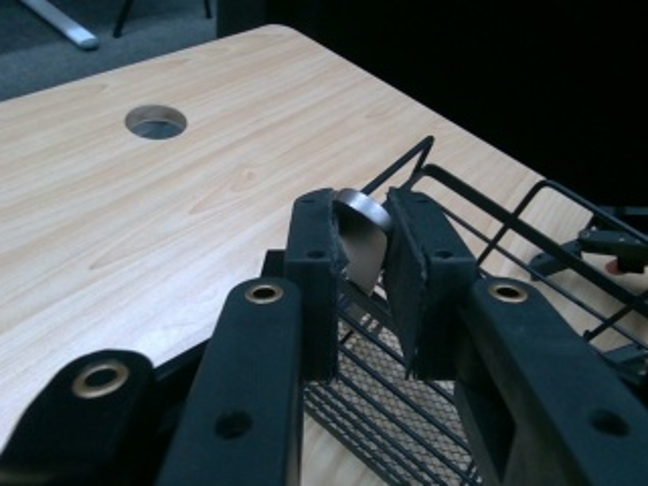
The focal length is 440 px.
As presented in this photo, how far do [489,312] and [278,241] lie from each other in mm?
251

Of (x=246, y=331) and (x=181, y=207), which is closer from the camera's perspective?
(x=246, y=331)

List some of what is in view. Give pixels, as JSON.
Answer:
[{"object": "shiny metal handle", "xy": [363, 235]}]

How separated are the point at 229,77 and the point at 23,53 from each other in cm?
146.2

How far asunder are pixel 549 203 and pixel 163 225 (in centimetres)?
34.6

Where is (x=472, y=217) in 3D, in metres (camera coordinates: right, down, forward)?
(0.129, -0.022, 0.378)

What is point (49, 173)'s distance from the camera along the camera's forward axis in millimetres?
314

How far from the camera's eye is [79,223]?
0.29 metres

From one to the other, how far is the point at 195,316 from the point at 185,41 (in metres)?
1.75

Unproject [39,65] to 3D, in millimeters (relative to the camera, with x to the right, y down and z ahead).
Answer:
(-935, -583, 1456)

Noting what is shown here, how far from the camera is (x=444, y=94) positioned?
104.8cm

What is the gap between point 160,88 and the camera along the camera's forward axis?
0.41 meters

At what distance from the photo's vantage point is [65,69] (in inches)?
57.80

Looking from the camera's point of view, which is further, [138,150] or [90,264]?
[138,150]

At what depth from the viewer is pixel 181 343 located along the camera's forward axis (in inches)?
9.92

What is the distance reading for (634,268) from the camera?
313mm

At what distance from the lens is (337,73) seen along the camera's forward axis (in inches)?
19.31

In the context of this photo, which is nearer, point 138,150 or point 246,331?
point 246,331
